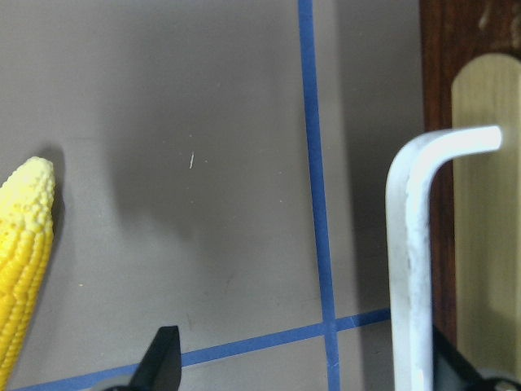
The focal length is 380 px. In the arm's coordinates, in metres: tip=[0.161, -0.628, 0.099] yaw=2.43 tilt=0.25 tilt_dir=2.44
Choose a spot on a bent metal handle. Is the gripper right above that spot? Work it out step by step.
Bent metal handle: at (407, 245)
Going straight down, the gripper lands at: (244, 265)
Offset right in the picture: about 0.030 m
Offset up in the picture: about 0.043 m
Picture right, in the arm's axes = (cos(yaw), sin(yaw)) = (cos(2.43), sin(2.43)) = (-0.757, 0.653)
Picture up, in the arm's axes = (-sin(yaw), cos(yaw)) = (-0.653, -0.757)
Move = offset right * picture right + offset up * picture up = 0.030 * (-0.757, 0.653) + 0.043 * (-0.653, -0.757) = (-0.051, -0.013) m
Goal = tip + move = (0.161, -0.628) + (-0.051, -0.013) = (0.110, -0.641) m
Length of the move = sqrt((-0.051)^2 + (-0.013)^2) = 0.053 m
Lined up (within 0.02 m)? 0.053 >= 0.02, so no
